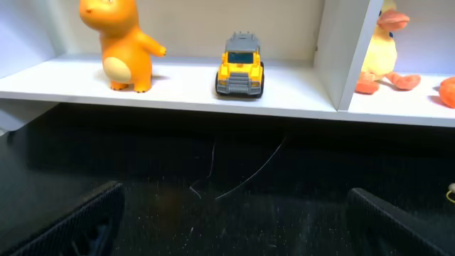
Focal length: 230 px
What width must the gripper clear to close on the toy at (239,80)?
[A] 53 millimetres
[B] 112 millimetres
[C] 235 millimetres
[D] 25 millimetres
A

